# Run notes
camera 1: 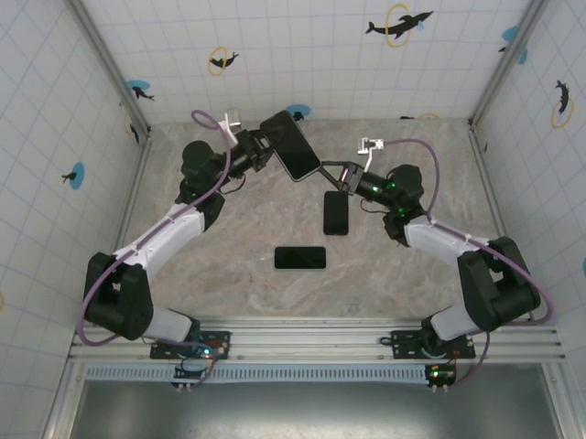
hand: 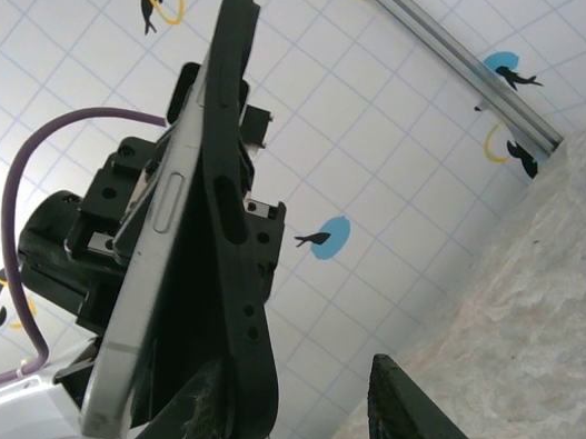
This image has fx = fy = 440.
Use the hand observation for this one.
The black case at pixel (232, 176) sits 107 mm from the camera.
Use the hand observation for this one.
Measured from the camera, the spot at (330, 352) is 753 mm away.
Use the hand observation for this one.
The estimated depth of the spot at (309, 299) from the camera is 746 mm.
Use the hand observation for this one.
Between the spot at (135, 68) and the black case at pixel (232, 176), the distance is 681 mm.
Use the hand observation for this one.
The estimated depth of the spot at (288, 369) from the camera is 745 mm.
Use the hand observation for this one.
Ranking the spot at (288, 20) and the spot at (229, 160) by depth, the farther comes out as the spot at (288, 20).
